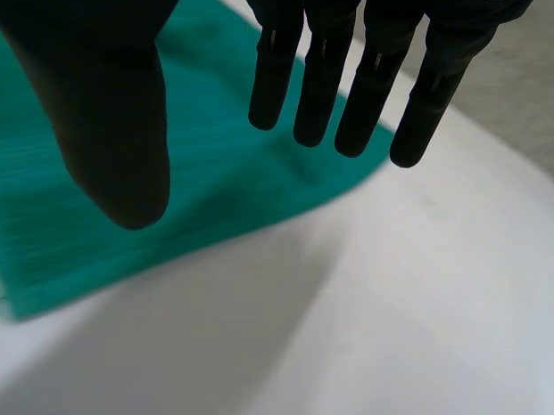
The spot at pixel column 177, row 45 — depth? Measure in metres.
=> around 0.354 m
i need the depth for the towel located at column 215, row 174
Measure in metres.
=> around 0.258 m
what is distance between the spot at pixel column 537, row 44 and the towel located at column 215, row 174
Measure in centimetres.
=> around 58.9 cm
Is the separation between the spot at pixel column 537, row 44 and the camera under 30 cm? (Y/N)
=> N
